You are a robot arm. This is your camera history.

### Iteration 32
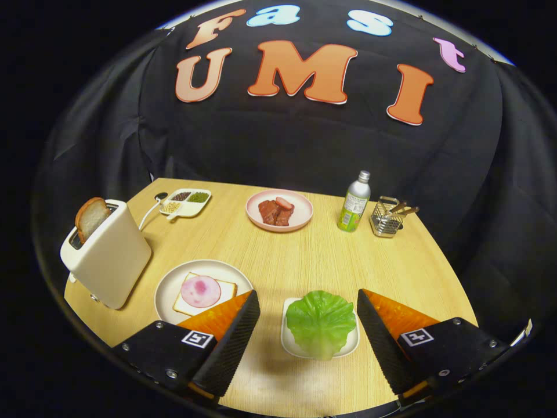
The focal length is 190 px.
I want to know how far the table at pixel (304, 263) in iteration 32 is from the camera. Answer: 43.0 cm

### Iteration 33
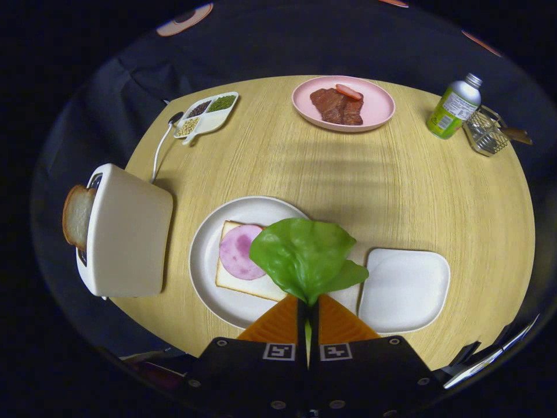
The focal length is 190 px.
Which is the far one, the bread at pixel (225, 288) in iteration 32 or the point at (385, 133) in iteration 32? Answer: the point at (385, 133) in iteration 32

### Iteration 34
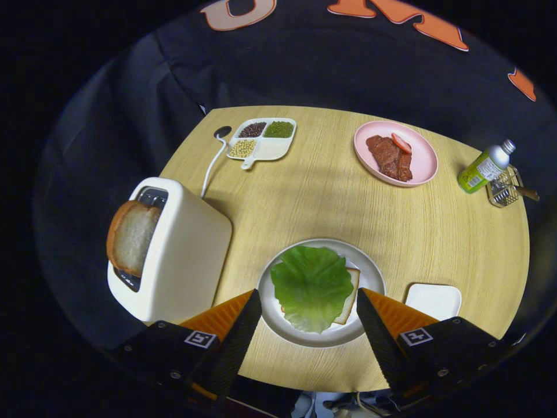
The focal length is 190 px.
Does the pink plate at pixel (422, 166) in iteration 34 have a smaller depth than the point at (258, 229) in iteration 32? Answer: yes
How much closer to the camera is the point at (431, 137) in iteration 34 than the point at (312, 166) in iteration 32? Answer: 34.5 cm
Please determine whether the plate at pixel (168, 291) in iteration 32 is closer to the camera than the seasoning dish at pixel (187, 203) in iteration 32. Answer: yes
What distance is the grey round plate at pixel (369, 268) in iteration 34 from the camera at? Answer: 26.8 cm
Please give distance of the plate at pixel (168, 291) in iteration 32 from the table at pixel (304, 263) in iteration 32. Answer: 32.2 cm
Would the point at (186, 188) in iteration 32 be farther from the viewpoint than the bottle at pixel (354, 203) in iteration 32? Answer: yes
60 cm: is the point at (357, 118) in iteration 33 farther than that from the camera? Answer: no
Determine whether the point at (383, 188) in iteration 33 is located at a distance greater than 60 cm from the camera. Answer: no
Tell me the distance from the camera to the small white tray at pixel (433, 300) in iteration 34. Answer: 21.7 cm
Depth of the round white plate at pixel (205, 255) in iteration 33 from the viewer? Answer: 27.4 cm
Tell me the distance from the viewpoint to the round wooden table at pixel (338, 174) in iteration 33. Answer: 28.6 cm
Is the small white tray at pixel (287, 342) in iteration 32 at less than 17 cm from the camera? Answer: no
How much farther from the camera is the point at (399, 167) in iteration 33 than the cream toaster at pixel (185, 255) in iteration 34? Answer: 3.6 cm
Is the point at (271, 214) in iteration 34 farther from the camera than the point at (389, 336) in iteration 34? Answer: yes
